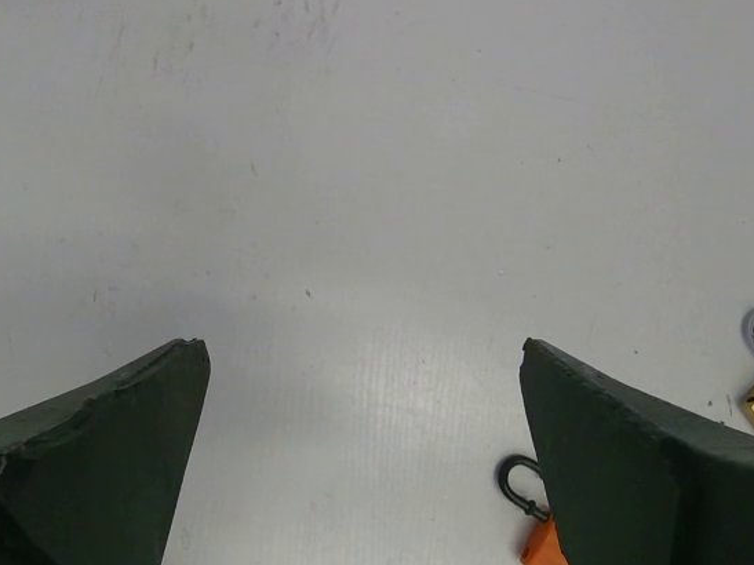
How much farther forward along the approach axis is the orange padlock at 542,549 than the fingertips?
0.9 centimetres.
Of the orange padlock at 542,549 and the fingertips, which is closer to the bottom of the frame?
The orange padlock at 542,549.
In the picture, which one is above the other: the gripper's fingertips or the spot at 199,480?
The gripper's fingertips.
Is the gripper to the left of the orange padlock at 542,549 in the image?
Yes.
